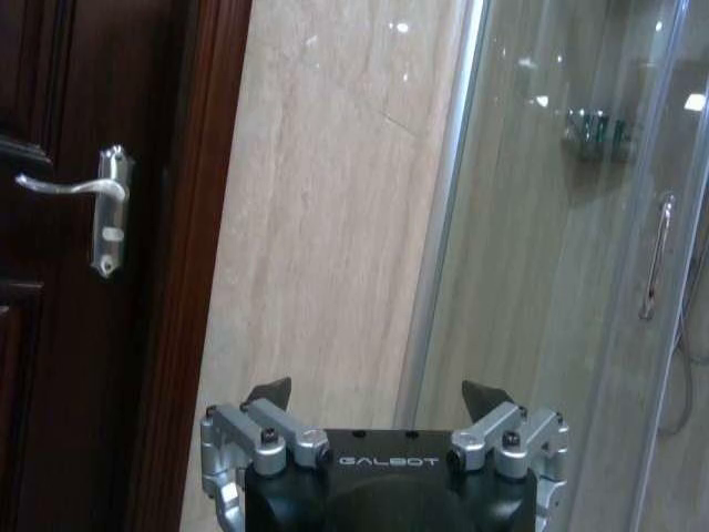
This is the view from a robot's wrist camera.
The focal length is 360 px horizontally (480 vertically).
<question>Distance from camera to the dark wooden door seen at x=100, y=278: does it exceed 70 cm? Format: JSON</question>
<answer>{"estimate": false}</answer>
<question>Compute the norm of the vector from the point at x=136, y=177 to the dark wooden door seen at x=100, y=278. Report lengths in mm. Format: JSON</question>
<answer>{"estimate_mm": 126}</answer>
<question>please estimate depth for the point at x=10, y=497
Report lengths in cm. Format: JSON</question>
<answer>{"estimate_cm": 51.8}</answer>
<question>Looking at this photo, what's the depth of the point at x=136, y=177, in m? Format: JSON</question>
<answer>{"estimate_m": 0.547}</answer>
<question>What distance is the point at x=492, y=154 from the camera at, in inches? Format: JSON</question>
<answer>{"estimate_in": 31.4}</answer>
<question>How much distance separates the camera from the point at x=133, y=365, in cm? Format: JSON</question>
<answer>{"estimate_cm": 54.8}</answer>
